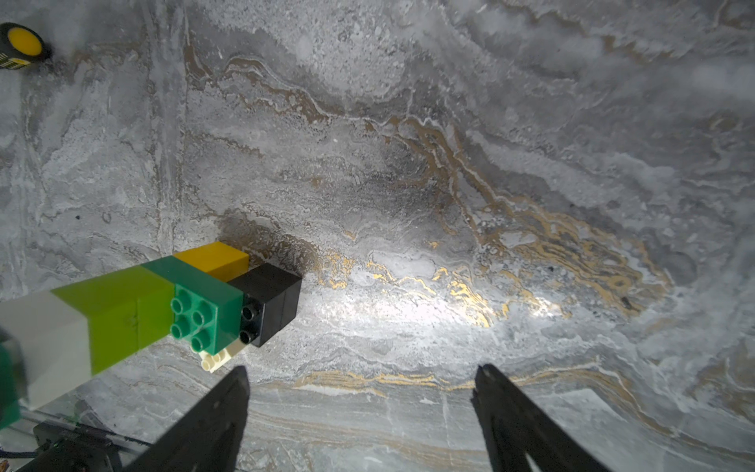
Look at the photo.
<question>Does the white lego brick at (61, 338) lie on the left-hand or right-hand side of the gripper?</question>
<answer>left</answer>
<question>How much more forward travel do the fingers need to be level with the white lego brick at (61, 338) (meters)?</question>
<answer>0.015 meters</answer>
